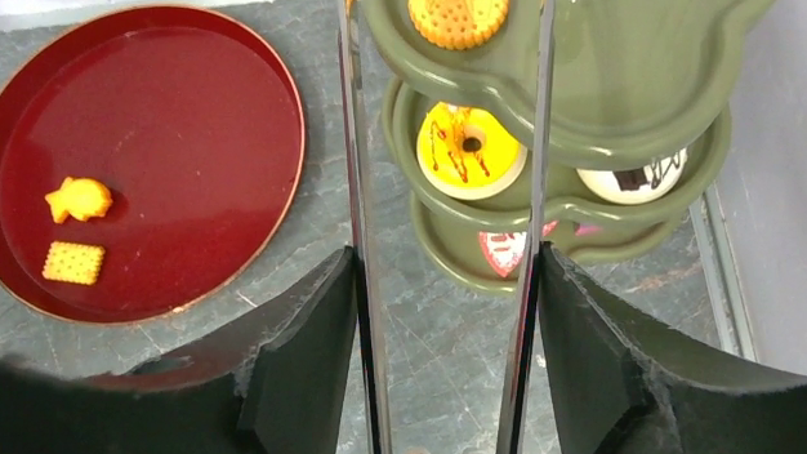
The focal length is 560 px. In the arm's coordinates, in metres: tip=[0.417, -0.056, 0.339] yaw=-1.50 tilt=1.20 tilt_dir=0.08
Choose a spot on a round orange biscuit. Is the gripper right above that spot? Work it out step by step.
Round orange biscuit: at (458, 0)
Spot straight below the gripper: (461, 340)
Error right in the picture ≈ 0.003 m
Error up in the picture ≈ 0.136 m
Picture right, in the arm's axes = (cos(yaw), sin(yaw)) = (cos(-1.50), sin(-1.50)) = (0.071, -0.997)
Picture up, in the arm's axes = (-sin(yaw), cos(yaw)) = (0.997, 0.071)
Move = error right * picture right + error up * picture up = 0.003 * (0.071, -0.997) + 0.136 * (0.997, 0.071) = (0.136, 0.007) m
New position = tip + move = (0.417, -0.056) + (0.136, 0.007) = (0.553, -0.049) m
Distance to move = sqrt(0.136^2 + 0.007^2) = 0.136 m
Lined up (within 0.02 m)? 0.136 >= 0.02, so no
